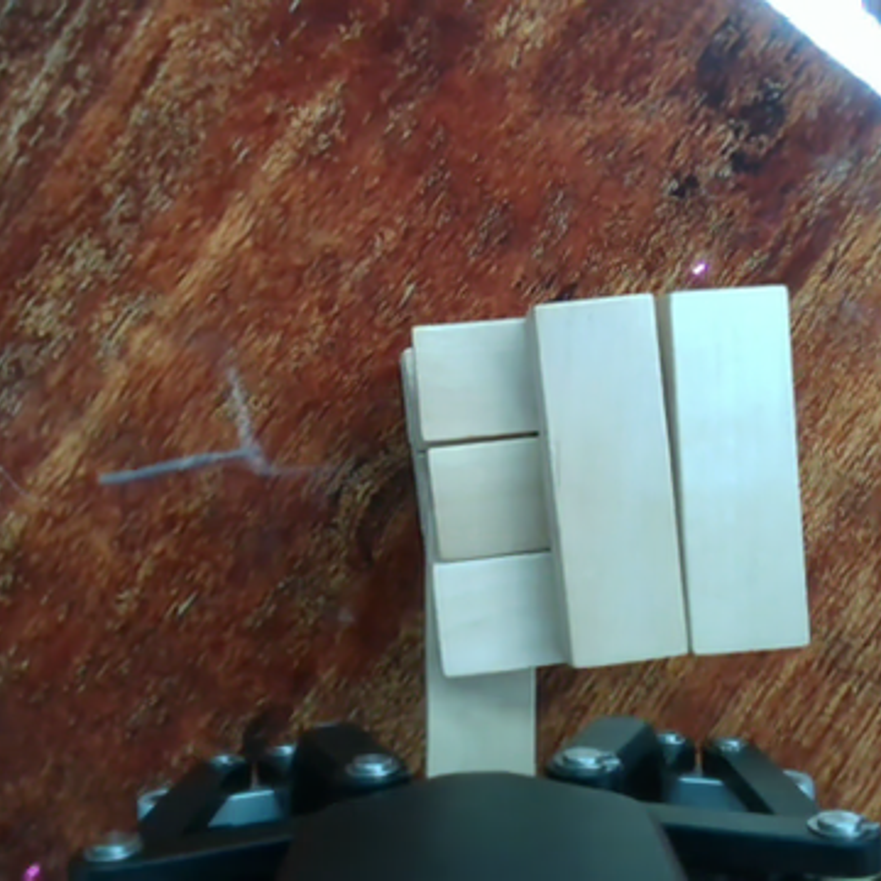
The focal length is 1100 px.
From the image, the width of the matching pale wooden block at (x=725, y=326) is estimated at 2.5 cm.
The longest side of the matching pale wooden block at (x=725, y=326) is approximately 7.5 cm.
